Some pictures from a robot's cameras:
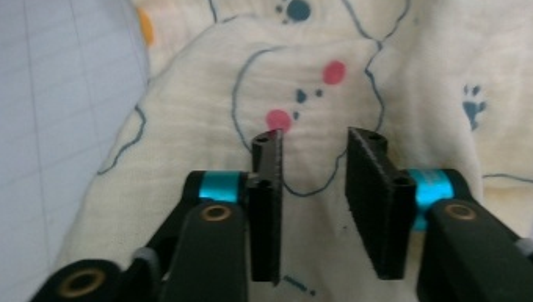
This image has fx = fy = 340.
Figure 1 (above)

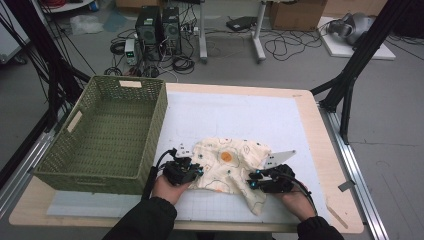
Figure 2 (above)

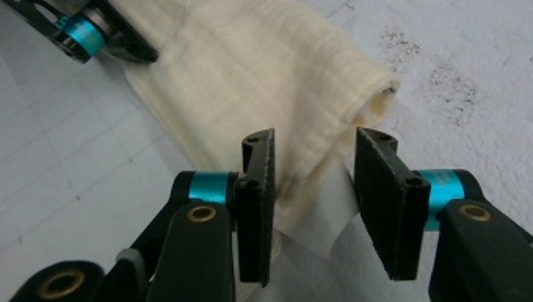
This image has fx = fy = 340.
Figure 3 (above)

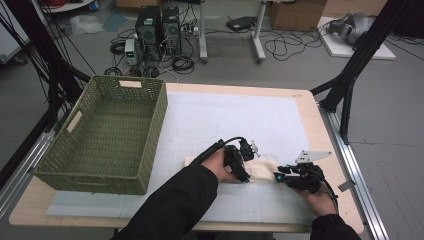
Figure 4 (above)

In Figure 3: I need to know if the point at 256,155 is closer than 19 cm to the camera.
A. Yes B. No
A
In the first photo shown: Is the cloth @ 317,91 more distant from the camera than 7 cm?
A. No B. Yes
B
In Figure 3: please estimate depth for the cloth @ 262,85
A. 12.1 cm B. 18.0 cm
A
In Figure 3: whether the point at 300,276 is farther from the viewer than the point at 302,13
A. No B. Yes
A
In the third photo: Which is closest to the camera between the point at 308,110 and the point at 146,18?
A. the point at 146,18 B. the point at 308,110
B
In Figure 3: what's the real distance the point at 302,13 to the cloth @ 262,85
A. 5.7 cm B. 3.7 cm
B
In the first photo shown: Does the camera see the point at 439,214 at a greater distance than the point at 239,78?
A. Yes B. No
B
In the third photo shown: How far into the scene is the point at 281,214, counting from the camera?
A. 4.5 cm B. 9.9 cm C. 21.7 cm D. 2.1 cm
B
